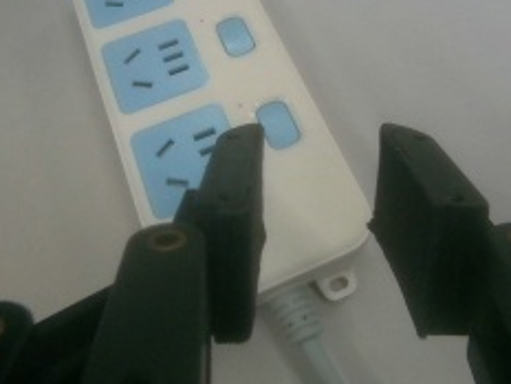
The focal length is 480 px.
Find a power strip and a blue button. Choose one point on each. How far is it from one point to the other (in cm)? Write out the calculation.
Power strip: at (197, 76), depth ≈ 17.9 cm
Blue button: at (274, 115), depth ≈ 17.2 cm
Gap across the image ≈ 3.3 cm
Depth gap = 17.9 - 17.2 = 0.7 cm
Total distance = √(gap across the image² + depth gap²) = √(3.3² + 0.7²) = 3.4 cm
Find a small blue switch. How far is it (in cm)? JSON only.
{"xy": [232, 29], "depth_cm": 18.8}
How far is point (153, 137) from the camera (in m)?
0.17
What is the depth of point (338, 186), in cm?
16.0
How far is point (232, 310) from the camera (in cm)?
7.8
